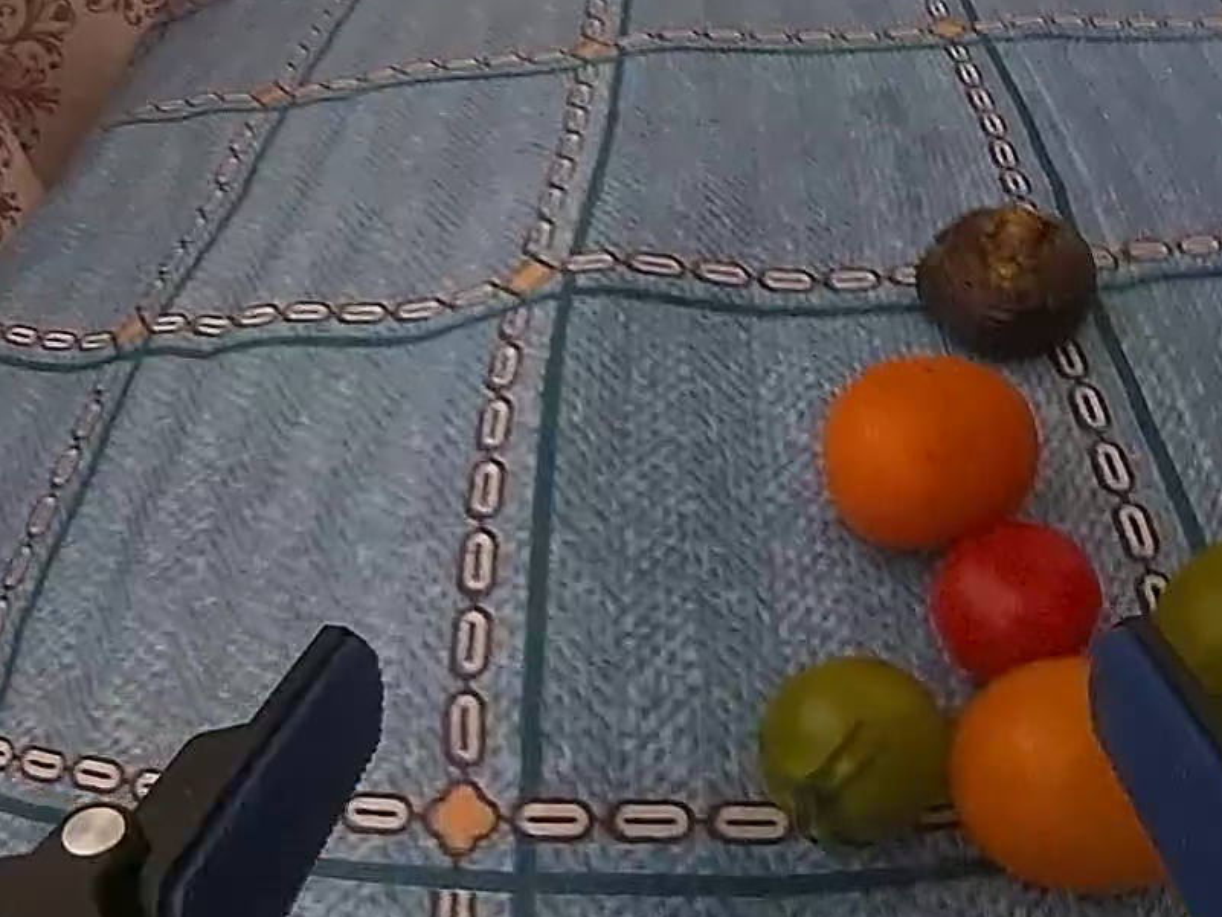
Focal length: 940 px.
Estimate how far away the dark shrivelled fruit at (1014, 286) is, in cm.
21.1
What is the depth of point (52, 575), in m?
0.173
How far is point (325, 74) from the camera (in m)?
0.327
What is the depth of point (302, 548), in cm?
17.8
